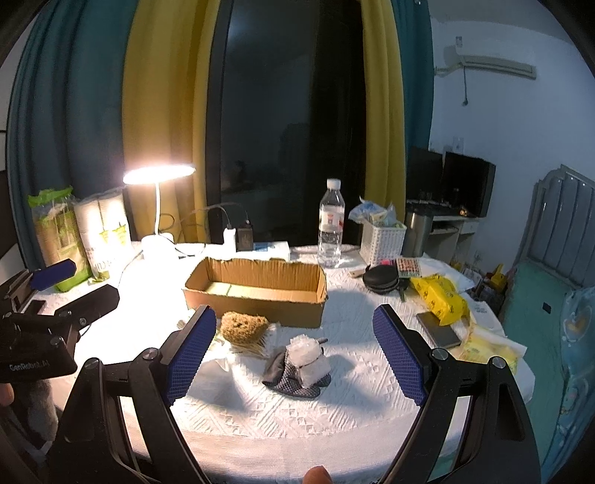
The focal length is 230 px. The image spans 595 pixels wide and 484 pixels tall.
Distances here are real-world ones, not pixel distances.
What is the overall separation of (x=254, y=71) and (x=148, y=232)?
799 millimetres

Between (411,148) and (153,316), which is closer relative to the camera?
(153,316)

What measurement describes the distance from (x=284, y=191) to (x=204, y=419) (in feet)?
3.253

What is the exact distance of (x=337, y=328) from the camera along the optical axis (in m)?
0.397

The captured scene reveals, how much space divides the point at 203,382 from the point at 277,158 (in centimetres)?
94.3

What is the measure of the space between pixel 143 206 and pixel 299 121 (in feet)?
2.545

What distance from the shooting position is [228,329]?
0.316 m

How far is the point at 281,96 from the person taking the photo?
898 millimetres

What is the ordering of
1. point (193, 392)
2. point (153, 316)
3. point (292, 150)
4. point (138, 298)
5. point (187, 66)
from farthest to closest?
point (292, 150)
point (187, 66)
point (138, 298)
point (153, 316)
point (193, 392)

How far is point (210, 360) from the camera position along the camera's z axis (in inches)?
10.39

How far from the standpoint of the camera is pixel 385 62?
2.600 ft

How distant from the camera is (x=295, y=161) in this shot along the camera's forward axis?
1046 mm

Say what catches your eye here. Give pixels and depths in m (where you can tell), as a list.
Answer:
- open cardboard box (257,292)
- water bottle (330,227)
- white tablecloth (298,413): 0.242 m
- white basket (382,238): 0.569 m
- brown loofah sponge (244,326): 0.319 m
- yellow pack (440,298): 0.393 m

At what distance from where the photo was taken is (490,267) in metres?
1.508

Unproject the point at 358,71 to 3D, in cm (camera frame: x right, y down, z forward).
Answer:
(34.8, -92.7, 94.5)

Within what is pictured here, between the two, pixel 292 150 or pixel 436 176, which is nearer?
pixel 292 150

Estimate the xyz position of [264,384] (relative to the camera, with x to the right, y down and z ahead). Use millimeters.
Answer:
(-41, 200, 281)

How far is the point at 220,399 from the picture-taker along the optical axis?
0.252 m
